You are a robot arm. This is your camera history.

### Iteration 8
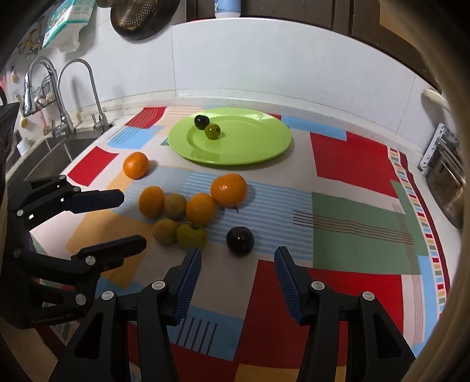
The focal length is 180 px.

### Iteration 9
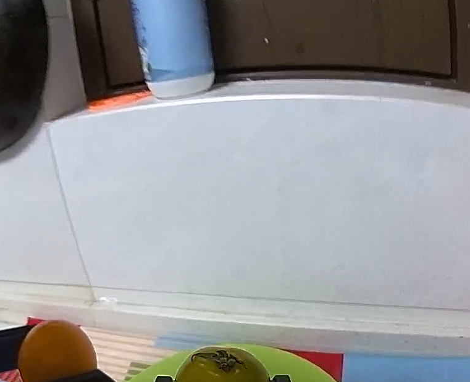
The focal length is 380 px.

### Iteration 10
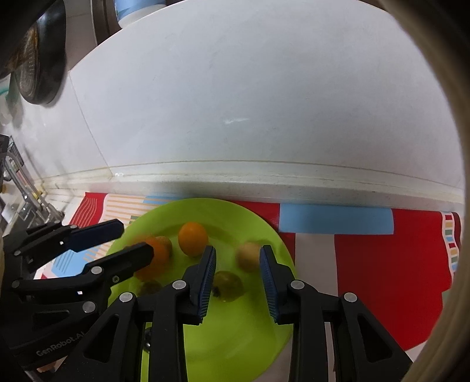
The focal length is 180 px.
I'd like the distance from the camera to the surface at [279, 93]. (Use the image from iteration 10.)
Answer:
12.2 centimeters
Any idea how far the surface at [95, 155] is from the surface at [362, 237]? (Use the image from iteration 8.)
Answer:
46.4 centimeters
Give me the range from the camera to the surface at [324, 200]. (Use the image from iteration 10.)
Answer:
17.0 centimeters
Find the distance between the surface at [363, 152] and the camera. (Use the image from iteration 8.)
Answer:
30.2 centimeters
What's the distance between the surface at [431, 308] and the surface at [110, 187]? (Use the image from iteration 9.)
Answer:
30.8 centimeters
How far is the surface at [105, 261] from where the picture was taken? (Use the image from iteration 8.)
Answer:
8.9 centimeters
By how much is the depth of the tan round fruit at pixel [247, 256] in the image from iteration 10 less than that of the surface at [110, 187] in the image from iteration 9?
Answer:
18.4 centimeters
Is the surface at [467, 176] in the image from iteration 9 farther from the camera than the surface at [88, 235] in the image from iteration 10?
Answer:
Yep
